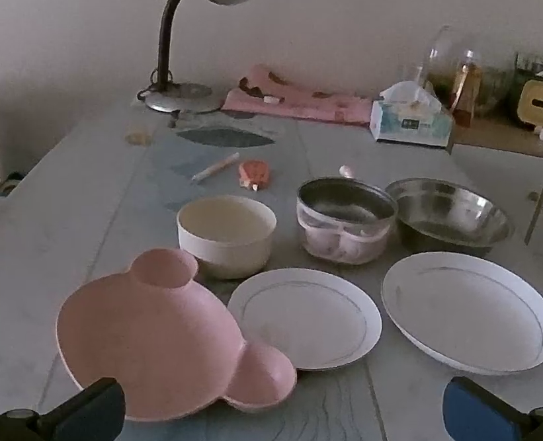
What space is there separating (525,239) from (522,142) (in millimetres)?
259

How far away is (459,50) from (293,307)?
905 mm

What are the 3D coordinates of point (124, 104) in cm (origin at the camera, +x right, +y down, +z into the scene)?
(-34.8, -27.8, 112.0)

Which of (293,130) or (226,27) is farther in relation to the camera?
(226,27)

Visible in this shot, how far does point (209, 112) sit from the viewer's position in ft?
3.601

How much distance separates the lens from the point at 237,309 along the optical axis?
50.0cm

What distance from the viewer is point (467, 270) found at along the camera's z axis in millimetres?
576

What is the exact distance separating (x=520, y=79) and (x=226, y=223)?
1.022 metres

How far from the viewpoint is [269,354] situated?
41.8cm

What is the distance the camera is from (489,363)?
0.467 meters

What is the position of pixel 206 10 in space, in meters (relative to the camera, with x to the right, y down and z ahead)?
(-0.172, -0.559, 1.225)

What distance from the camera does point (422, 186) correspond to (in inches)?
27.81

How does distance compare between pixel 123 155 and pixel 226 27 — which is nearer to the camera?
pixel 123 155

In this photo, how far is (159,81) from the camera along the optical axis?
1.111 m

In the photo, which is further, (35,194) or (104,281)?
(35,194)

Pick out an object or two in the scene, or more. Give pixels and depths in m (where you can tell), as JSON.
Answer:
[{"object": "tissue box", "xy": [413, 124], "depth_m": 1.002}, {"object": "wide steel bowl", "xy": [450, 221], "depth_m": 0.689}, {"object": "pink bear-shaped plate", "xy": [159, 346], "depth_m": 0.450}, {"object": "small white plate", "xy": [305, 326], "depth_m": 0.500}, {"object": "cream bowl", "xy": [226, 235]}, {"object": "large white plate", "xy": [469, 311], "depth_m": 0.544}]

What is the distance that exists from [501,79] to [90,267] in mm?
1172

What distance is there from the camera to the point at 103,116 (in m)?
1.033
